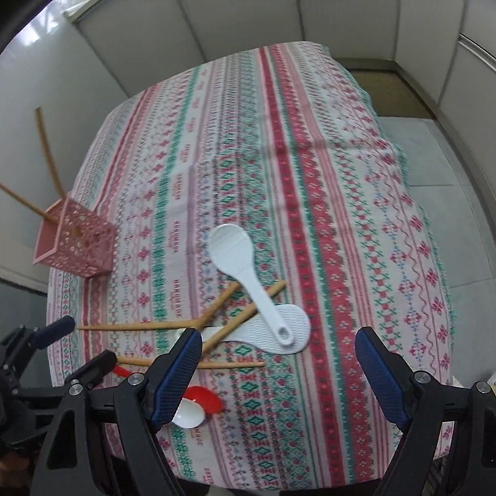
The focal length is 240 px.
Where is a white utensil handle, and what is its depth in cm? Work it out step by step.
Pixel: (247, 277)
Endpoints: (243, 271), (290, 345)
Apparent span = √((290 - 243)² + (345 - 271)²) = 88 px
True span ≈ 8.2 cm
Depth = focal length · true span / apparent span = 240 · 8.2 / 88 = 22.4 cm
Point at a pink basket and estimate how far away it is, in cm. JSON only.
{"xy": [86, 255], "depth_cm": 21.3}
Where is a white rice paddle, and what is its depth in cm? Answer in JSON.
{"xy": [230, 245], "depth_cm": 23.6}
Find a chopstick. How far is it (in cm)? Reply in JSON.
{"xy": [249, 310], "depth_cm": 21.4}
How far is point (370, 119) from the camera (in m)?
0.262
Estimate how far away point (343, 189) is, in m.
0.235
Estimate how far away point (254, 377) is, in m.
0.202
